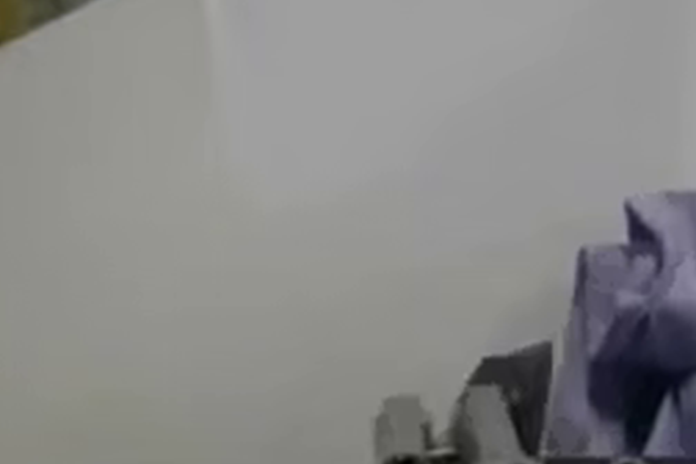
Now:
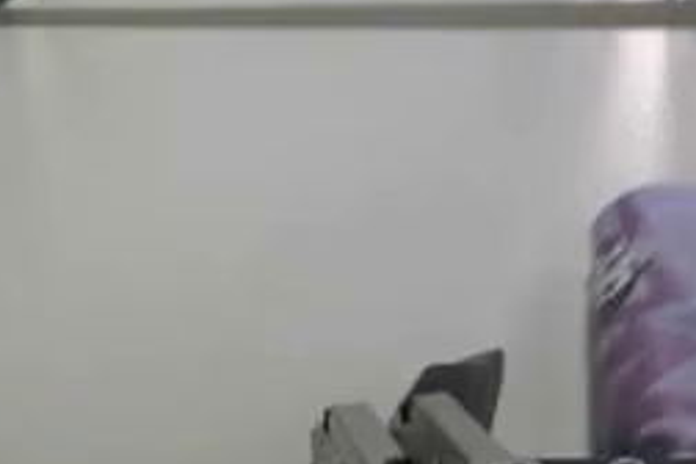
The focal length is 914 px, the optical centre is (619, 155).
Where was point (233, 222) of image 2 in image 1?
[392, 137]
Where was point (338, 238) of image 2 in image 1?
[483, 151]
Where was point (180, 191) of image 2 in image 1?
[346, 112]
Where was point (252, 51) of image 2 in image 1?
out of view
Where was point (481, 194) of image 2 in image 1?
[611, 115]
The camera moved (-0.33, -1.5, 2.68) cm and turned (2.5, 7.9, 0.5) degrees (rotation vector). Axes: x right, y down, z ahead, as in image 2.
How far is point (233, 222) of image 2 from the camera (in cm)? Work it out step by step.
Same point in image 1: (392, 137)
Lens distortion: small
Corrected for the turn = (392, 137) rotated by (-2.5, -7.9, -0.5) degrees = (253, 180)
Shift in y = 180 - 222 = -42 px
Pixels from centre = 180 - 155 = 25 px
Depth = (focal length * move down - pixels from centre * move ahead) / shift = (914 * (-1.5) - 25 * 2.68) / (-42) = (-1371 - 67) / (-42) = -1438 / (-42) = 34.2 cm
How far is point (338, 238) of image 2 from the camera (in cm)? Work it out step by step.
Same point in image 1: (483, 151)
Lens distortion: small
Corrected for the turn = (483, 151) rotated by (-2.5, -7.9, -0.5) degrees = (351, 193)
Shift in y = 193 - 238 = -45 px
Pixels from centre = 193 - 155 = 38 px
Depth = (focal length * move down - pixels from centre * move ahead) / shift = (914 * (-1.5) - 38 * 2.68) / (-45) = (-1371 - 101.84) / (-45) = -1472.84 / (-45) = 32.7 cm
